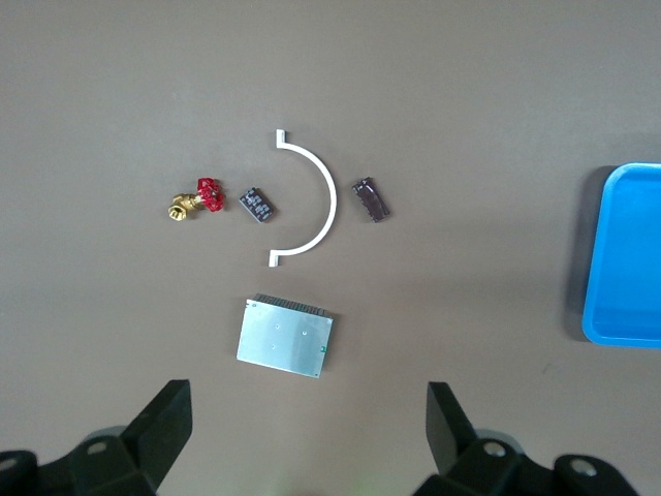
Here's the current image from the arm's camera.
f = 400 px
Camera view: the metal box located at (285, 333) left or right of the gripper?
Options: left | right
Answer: left
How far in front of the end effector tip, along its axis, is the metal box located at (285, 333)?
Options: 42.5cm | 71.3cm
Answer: 42.5cm
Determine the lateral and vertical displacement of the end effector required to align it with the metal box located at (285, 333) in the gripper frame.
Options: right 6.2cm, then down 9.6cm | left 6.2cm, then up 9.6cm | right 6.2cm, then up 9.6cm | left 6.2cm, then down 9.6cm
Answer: left 6.2cm, then down 9.6cm
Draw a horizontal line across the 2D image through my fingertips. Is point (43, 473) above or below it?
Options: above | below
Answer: below
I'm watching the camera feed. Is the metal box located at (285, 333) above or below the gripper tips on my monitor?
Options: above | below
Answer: above
